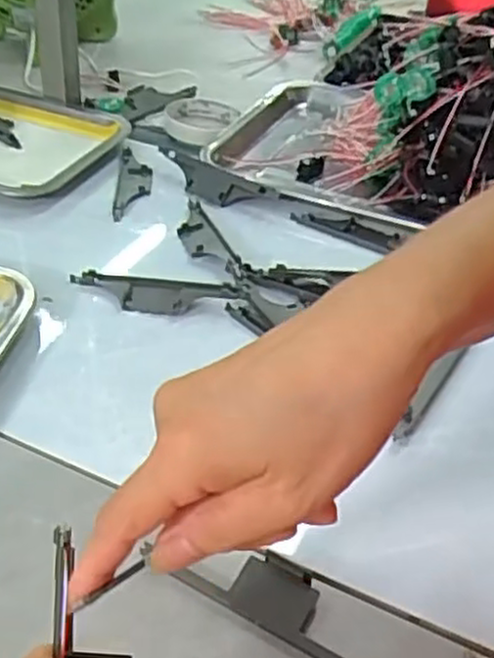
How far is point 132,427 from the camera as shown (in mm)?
456

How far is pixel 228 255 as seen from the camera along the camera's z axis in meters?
0.602

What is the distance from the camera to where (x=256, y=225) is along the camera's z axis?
26.17 inches

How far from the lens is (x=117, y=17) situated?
3.453 ft

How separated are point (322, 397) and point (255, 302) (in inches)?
13.08

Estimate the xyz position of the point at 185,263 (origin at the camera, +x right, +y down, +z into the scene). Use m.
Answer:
(-0.051, -0.053, 0.609)

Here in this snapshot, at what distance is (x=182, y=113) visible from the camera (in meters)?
0.834

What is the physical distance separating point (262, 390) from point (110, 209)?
46.7cm

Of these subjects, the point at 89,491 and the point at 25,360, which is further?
the point at 25,360

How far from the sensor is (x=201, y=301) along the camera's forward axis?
0.558 meters

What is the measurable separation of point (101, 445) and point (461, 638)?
225mm

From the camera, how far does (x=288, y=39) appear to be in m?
1.042

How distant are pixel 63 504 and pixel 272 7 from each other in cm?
106.8

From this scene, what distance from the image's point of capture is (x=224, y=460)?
231mm

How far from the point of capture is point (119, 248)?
24.86 inches

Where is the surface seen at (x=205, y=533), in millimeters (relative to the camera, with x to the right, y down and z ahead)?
(-14, 70, 250)

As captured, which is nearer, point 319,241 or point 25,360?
point 25,360

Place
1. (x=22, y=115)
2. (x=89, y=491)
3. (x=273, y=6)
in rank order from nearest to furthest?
1. (x=89, y=491)
2. (x=22, y=115)
3. (x=273, y=6)

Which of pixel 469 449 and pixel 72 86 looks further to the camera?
pixel 72 86

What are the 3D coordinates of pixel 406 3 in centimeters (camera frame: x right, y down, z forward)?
(25.9, -53.2, 126.9)

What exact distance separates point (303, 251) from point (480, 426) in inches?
8.88

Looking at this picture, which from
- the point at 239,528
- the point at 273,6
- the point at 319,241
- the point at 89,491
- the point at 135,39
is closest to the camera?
the point at 239,528

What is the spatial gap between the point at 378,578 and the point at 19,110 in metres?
0.625
